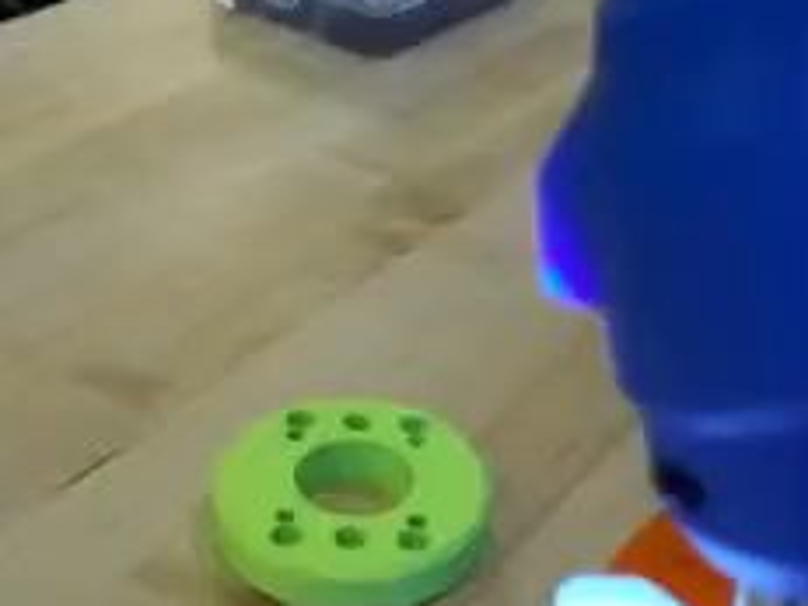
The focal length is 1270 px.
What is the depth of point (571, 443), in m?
0.46
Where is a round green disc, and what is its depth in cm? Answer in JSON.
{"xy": [351, 478], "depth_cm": 42.6}
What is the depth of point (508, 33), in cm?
77.0
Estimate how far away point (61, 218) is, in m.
0.55
